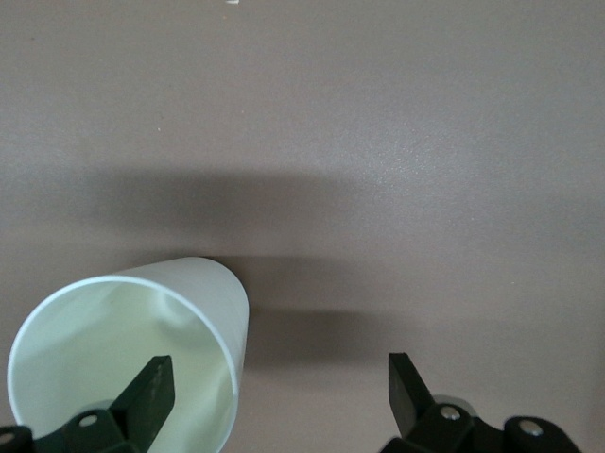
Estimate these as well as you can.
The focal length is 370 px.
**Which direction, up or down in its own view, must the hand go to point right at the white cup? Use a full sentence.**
In the wrist camera frame, the gripper points at the white cup by going up.

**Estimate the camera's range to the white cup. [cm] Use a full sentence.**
The picture puts the white cup at a depth of 14.9 centimetres.

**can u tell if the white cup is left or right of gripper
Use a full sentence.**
For alignment with the white cup, the direction of travel is left.

